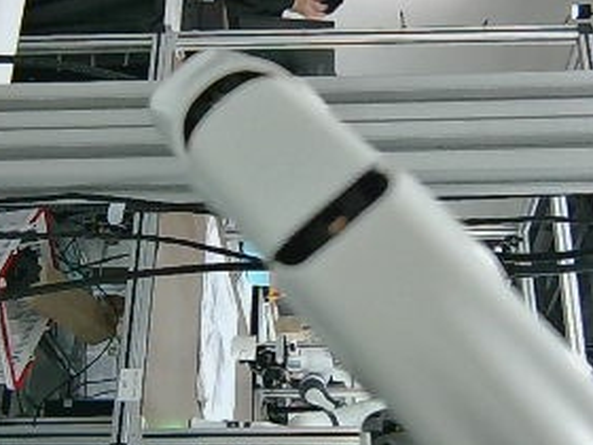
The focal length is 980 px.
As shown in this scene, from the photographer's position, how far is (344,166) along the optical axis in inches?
7.53

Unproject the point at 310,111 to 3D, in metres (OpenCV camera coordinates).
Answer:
(0.003, -0.023, 0.202)

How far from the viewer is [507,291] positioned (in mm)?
181

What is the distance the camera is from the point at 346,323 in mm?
184

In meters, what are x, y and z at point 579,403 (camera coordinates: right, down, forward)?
(0.048, 0.030, 0.163)

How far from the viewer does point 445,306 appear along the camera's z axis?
176 mm

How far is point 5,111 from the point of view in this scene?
50.8 cm

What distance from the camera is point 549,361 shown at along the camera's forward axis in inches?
6.67

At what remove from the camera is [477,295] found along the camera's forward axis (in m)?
0.176

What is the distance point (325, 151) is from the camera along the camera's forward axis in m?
0.194

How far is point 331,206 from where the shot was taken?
0.189 m
